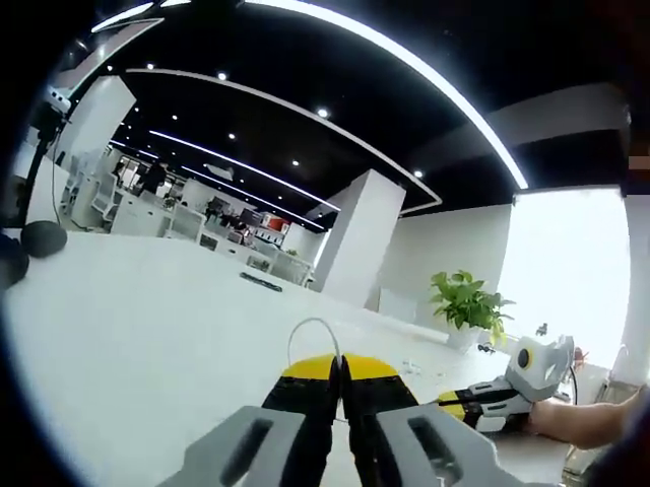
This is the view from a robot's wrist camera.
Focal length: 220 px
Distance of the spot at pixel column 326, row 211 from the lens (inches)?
189.3 inches
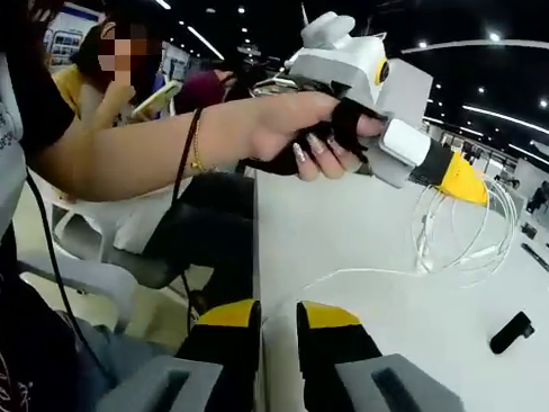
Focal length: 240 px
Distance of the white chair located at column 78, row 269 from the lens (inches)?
11.2 inches
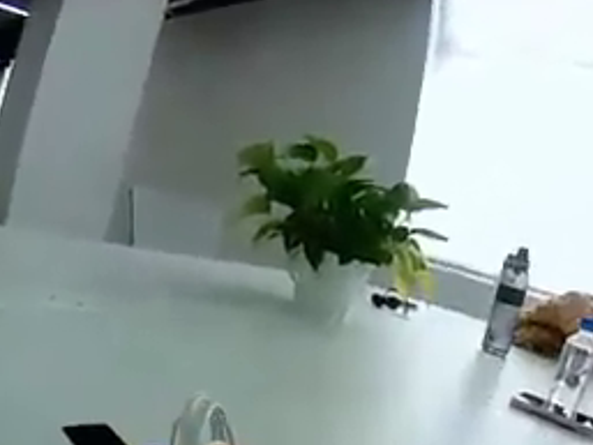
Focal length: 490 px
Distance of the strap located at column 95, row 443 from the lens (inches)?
10.5 inches
